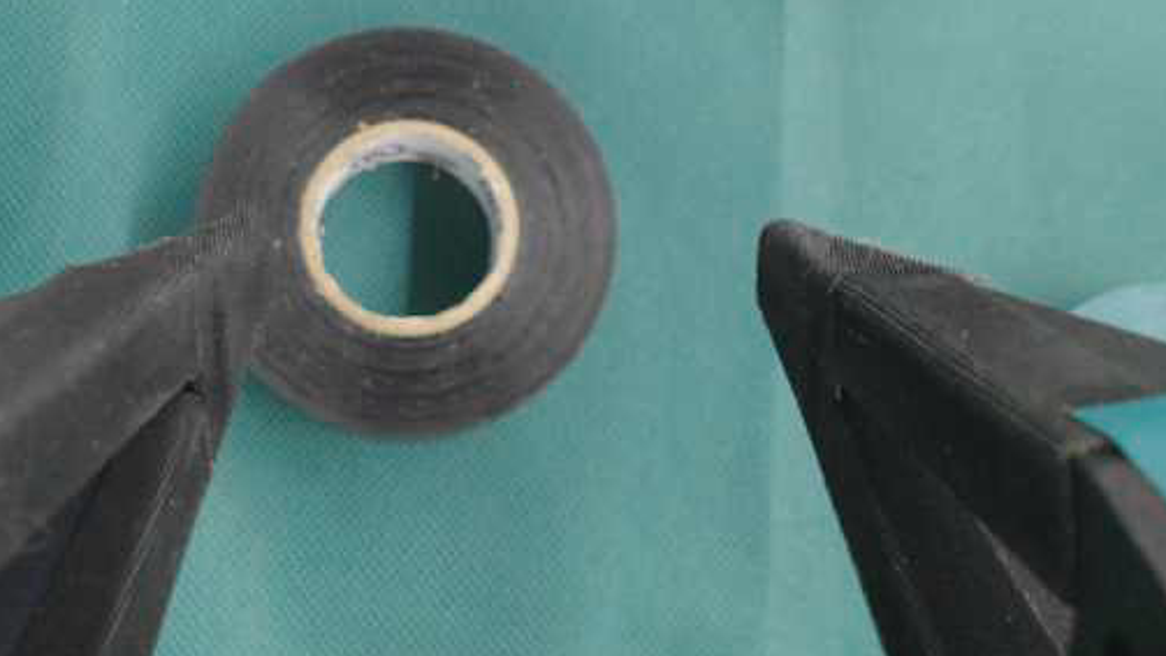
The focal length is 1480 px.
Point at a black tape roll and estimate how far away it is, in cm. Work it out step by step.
Location: (383, 96)
Edge pixels: (349, 38), (483, 418)
Apparent size = sqrt((483 - 349)^2 + (418 - 38)^2) = 403 px
Real size: about 6.7 cm
Distance from the camera = focal length * real size / apparent size = 1480 * 6.7 / 403 = 24.6 cm
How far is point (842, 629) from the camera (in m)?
0.253
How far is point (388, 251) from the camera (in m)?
0.259
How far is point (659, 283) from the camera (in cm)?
26.3
